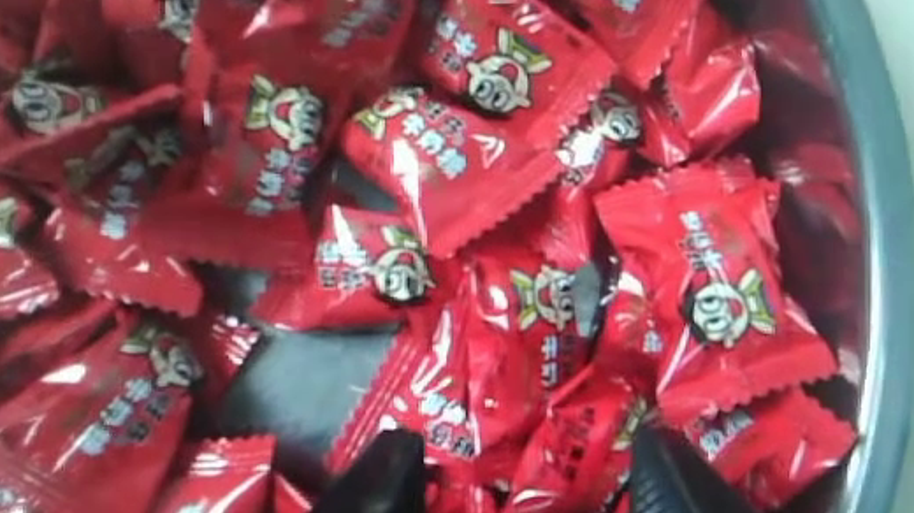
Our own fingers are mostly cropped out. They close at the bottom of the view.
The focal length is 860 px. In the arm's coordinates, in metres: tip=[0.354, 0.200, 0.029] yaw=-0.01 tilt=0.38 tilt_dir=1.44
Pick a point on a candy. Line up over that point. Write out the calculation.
Candy: pixel (573, 462)
Going straight down, the gripper lands at: (522, 450)
Offset right in the picture ≈ 0.009 m
Offset up in the picture ≈ -0.002 m
Picture right, in the arm's axes = (cos(yaw), sin(yaw)) = (cos(-0.01), sin(-0.01)) = (1.000, -0.010)
Picture up, in the arm's axes = (-sin(yaw), cos(yaw)) = (0.010, 1.000)
Move = offset right × picture right + offset up × picture up = 0.009 × (1.000, -0.010) + (-0.002) × (0.010, 1.000) = (0.009, -0.002) m
New position = tip + move = (0.354, 0.200) + (0.009, -0.002) = (0.363, 0.198) m
Distance to move = √(0.009² + (-0.002)²) = 0.009 m
Lined up already (within 0.02 m)? 0.009 < 0.02, so yes
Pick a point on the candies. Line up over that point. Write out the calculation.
Candies: pixel (487, 85)
Going straight down, the gripper lands at: (522, 450)
Offset right in the picture ≈ -0.007 m
Offset up in the picture ≈ 0.063 m
Picture right, in the arm's axes = (cos(yaw), sin(yaw)) = (cos(-0.01), sin(-0.01)) = (1.000, -0.010)
Picture up, in the arm's axes = (-sin(yaw), cos(yaw)) = (0.010, 1.000)
Move = offset right × picture right + offset up × picture up = -0.007 × (1.000, -0.010) + 0.063 × (0.010, 1.000) = (-0.006, 0.063) m
New position = tip + move = (0.354, 0.200) + (-0.006, 0.063) = (0.348, 0.263) m
Distance to move = √((-0.006)² + 0.063²) = 0.063 m
Lined up already (within 0.02 m)? 0.063 ≥ 0.02, so no
